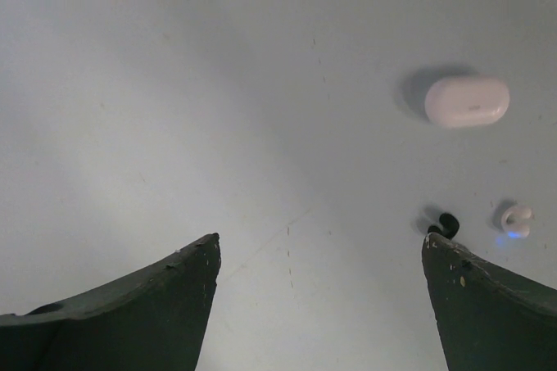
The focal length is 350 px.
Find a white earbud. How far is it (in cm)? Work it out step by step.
Position in the image: (517, 213)
Edges: (513, 236), (518, 205)
Size in the image = sqrt((518 - 513)^2 + (236 - 205)^2) = 31 px
Real size ≈ 2.7 cm
Distance = focal length * real size / size in the image = 350 * 2.7 / 31 = 30.5 cm
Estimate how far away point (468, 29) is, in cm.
29.4
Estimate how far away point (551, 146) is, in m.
0.303
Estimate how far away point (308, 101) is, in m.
0.292
